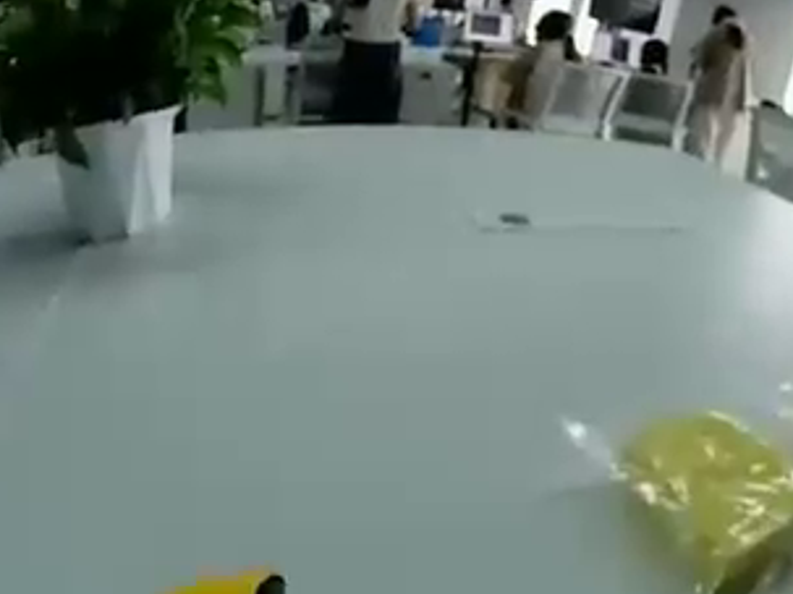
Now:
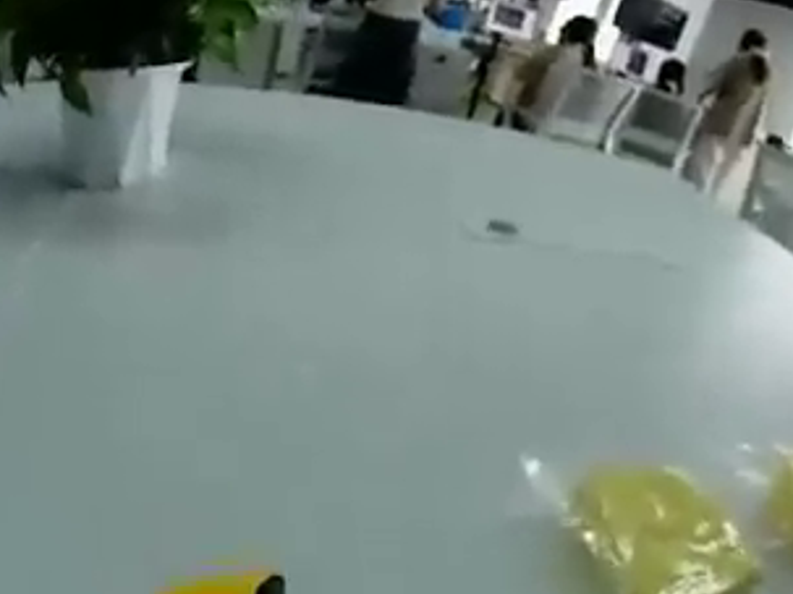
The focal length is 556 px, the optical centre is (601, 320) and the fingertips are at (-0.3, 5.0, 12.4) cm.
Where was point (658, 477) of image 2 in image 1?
[705, 421]
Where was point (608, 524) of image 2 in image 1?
[661, 473]
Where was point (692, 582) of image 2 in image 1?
[757, 518]
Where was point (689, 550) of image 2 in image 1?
[748, 489]
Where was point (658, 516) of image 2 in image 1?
[711, 458]
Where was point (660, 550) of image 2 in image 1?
[719, 491]
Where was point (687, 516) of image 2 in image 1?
[740, 457]
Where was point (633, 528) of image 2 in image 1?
[688, 473]
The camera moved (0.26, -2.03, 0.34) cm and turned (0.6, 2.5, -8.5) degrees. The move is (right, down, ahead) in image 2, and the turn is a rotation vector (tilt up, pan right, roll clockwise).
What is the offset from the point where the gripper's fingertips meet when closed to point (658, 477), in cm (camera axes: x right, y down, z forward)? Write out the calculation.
Match in image 1: (705, 421)
Lens distortion: small
Corrected for the turn = (705, 421) rotated by (-0.6, -2.5, 8.5) degrees = (664, 439)
Shift in y = 439 - 477 = -38 px
Pixels from centre = 439 - 320 = 119 px
Depth = (focal length * move down - pixels from centre * move ahead) / shift = (556 * (-2.03) - 119 * 0.34) / (-38) = (-1128.68 - 40.46) / (-38) = -1169.14 / (-38) = 30.8 cm
Right of the camera ~ 3.3 cm
Down from the camera ~ 9.0 cm
Offset = (right, down, depth) - fingertips = (3.3, 9.0, 30.8) - (-0.3, 5.0, 12.4) = (3.6, 4.0, 18.4) cm
Between the fingers? no
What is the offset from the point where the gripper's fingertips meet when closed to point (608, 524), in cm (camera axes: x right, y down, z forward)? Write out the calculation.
Match in image 1: (661, 473)
Lens distortion: too large to triangulate
Depth ~ 26.0 cm
Right of the camera ~ 0.4 cm
Down from the camera ~ 10.0 cm
Offset = (right, down, depth) - fingertips = (0.4, 10.0, 26.0) - (-0.3, 5.0, 12.4) = (0.7, 5.0, 13.6) cm
Between the fingers? no
